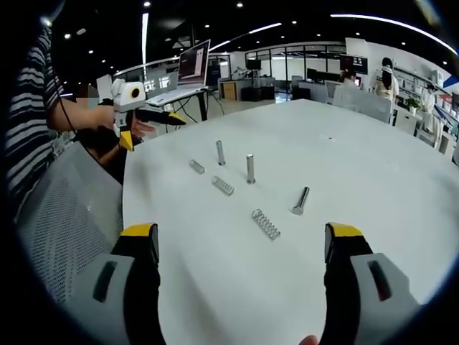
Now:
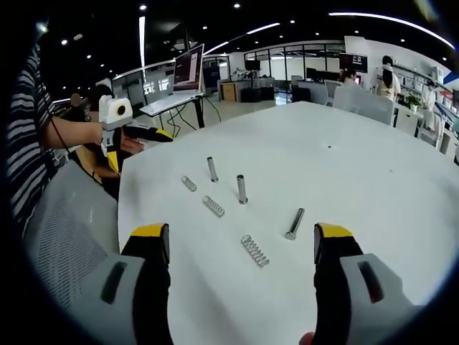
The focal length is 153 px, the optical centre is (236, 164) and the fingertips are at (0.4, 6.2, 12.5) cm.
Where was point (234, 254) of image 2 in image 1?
[245, 227]
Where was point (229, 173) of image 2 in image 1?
[236, 158]
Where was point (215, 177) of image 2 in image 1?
[223, 161]
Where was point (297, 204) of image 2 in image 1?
[302, 184]
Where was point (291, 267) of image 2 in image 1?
[301, 238]
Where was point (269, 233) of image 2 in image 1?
[277, 209]
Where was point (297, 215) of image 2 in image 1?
[303, 192]
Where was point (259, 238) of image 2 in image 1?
[269, 213]
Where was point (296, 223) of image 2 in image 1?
[302, 199]
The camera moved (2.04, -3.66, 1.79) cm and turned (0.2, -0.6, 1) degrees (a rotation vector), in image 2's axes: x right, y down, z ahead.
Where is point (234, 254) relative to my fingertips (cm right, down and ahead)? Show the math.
Same point in image 1: (245, 227)
Lens distortion: too large to triangulate
Estimated depth ≈ 19.5 cm
Right of the camera ≈ -0.2 cm
Down from the camera ≈ 13.1 cm
Offset = (right, down, depth) − fingertips = (-0.2, 13.1, 19.5) − (0.4, 6.2, 12.5) = (-0.6, 6.9, 7.0) cm
Is that point where the fingertips would close? no
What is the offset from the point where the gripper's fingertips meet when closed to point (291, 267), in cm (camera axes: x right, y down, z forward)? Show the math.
Same point in image 1: (301, 238)
Lens distortion: too large to triangulate
Estimated depth ≈ 16.4 cm
Right of the camera ≈ 7.6 cm
Down from the camera ≈ 14.1 cm
Offset = (right, down, depth) − fingertips = (7.6, 14.1, 16.4) − (0.4, 6.2, 12.5) = (7.2, 7.9, 3.9) cm
Is that point where the fingertips would close? no
